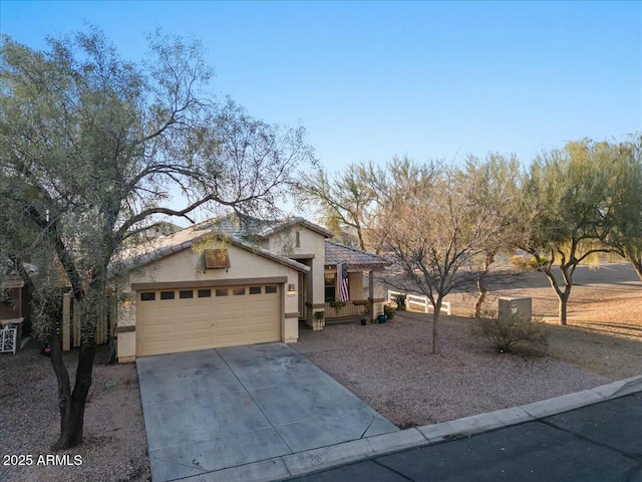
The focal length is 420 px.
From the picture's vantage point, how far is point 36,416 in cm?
823

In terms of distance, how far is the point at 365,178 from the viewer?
93.7ft

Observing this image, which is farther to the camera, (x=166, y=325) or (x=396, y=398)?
(x=166, y=325)

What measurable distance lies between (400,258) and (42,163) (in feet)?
30.1

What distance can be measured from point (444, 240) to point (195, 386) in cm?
793

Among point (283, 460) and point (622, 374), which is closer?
point (283, 460)

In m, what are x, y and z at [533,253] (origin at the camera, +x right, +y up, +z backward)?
(9.33, -0.55, -18.31)

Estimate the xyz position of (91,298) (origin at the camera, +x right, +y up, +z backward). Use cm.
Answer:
(-350, -88, -636)

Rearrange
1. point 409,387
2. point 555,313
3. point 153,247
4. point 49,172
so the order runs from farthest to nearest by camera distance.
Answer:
point 555,313 → point 409,387 → point 153,247 → point 49,172

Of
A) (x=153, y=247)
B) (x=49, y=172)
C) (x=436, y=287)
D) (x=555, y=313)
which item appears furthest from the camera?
(x=555, y=313)

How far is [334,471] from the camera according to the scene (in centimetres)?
642

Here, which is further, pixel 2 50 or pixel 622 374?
pixel 622 374

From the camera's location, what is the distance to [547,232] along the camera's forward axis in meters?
17.0

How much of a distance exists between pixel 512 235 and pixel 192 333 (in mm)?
11757

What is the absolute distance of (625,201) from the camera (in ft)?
52.0

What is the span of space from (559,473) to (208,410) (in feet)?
21.1

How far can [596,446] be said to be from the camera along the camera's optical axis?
7062 millimetres

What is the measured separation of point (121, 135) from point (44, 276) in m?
2.46

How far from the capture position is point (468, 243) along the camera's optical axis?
1241cm

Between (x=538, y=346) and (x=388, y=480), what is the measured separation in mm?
9174

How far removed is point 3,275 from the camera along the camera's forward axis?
5910 mm

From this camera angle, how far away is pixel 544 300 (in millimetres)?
27500

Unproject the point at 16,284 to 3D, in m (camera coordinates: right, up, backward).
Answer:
(-7.50, -1.07, -10.26)
